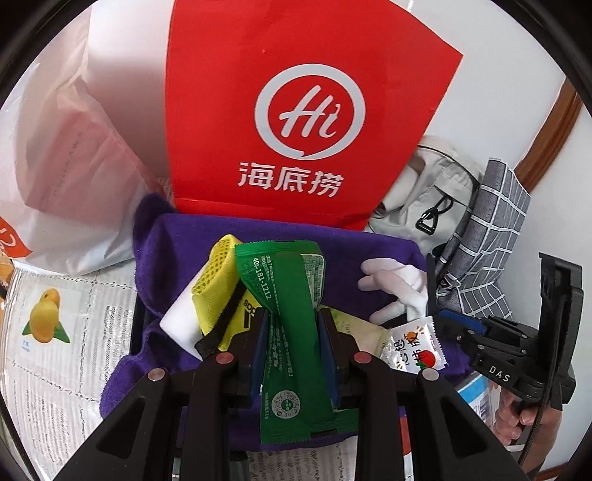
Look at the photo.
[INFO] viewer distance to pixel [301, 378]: 4 inches
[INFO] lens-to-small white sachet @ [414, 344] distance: 8 inches
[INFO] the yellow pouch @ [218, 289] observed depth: 5 inches
